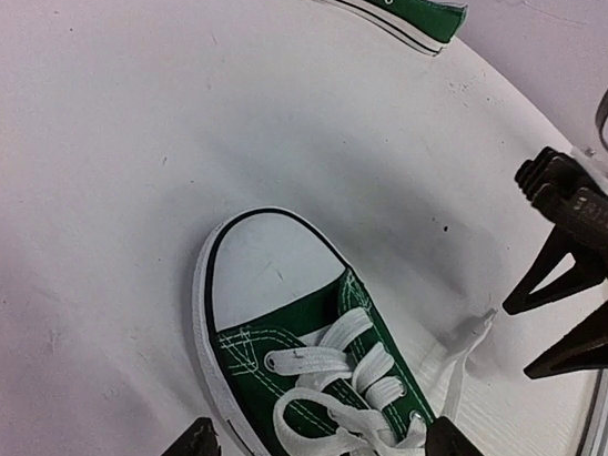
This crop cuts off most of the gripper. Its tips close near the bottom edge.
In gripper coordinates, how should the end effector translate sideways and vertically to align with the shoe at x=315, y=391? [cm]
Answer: 0.5 centimeters left / 2.5 centimeters down
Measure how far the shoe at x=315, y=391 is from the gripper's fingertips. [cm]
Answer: 4.7 centimeters
